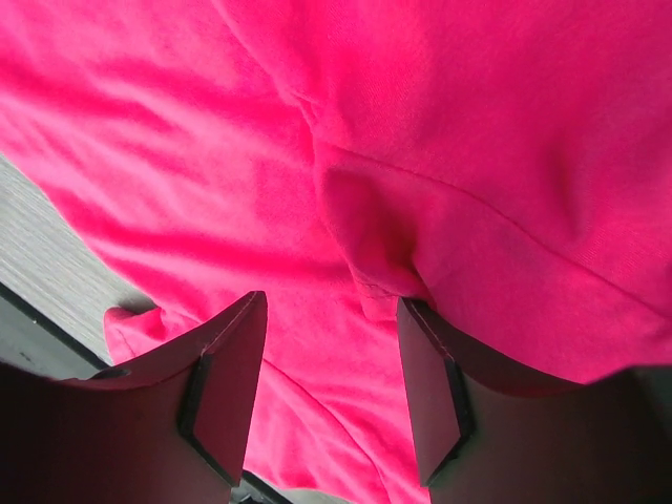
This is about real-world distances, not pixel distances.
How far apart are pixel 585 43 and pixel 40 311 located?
358 millimetres

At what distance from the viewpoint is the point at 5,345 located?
13.89 inches

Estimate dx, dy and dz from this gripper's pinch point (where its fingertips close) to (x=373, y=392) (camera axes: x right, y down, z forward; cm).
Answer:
(2.0, 4.9, 4.8)

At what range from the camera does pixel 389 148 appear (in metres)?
0.126

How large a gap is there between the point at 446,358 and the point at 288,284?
0.105m

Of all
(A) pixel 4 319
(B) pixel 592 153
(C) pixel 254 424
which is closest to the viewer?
(B) pixel 592 153

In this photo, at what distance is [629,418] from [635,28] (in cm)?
9.9

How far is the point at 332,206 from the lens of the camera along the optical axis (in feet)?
0.455

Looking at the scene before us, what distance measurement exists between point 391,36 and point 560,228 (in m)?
0.076

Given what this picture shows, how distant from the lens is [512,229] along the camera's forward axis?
0.129 m

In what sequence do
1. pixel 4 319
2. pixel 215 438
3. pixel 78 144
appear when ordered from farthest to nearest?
pixel 4 319
pixel 78 144
pixel 215 438

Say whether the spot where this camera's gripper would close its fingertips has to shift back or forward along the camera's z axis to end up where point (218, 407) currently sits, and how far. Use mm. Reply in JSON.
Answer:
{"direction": "back", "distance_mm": 59}

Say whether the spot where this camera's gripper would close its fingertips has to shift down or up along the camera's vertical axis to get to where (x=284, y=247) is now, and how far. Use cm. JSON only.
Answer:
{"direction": "up", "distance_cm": 2.0}

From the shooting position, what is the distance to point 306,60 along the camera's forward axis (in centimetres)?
12.2

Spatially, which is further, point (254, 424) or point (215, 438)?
point (254, 424)

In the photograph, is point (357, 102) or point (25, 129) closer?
point (357, 102)

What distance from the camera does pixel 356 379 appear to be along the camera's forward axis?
0.197 m

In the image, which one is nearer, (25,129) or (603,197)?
(603,197)

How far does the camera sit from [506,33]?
0.339 ft

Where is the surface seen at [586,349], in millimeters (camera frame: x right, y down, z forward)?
(86, 34, 141)

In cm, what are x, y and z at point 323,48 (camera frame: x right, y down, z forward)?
(-0.4, -6.0, 12.0)

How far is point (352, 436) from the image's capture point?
0.715 feet

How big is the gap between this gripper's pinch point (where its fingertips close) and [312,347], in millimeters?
56

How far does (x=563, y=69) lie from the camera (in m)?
0.105

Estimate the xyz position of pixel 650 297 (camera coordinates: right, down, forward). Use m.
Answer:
(0.096, 0.014, 0.125)

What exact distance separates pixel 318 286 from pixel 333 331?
2.6 centimetres

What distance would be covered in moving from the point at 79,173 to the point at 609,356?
0.234 meters
